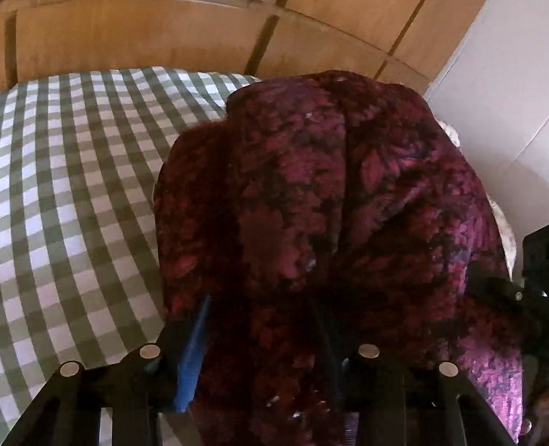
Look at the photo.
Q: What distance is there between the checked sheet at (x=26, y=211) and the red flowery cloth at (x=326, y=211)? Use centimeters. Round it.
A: 20 centimetres
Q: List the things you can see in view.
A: A dark red cloth, a checked sheet, a brown wooden-looking panel, a pale wall and black gripper parts.
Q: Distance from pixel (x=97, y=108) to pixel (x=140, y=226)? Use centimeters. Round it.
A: 17 centimetres
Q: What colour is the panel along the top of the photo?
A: Brown
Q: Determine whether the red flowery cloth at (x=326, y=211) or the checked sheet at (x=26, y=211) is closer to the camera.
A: The red flowery cloth
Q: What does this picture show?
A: A dark red, mottled cloth is bunched up on a checked sheet, with black gripper parts reaching in from the bottom and right edges.
